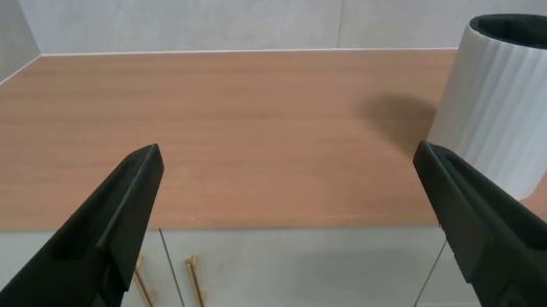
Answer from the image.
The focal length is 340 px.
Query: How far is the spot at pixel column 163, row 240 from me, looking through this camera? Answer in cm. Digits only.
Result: 45.5
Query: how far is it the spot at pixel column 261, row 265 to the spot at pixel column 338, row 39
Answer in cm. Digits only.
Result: 65.7
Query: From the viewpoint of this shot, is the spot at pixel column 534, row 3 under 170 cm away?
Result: Yes.
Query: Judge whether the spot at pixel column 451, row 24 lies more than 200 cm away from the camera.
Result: No.
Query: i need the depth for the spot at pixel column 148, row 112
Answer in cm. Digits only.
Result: 64.8
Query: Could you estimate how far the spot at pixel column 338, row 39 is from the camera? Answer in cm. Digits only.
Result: 91.6
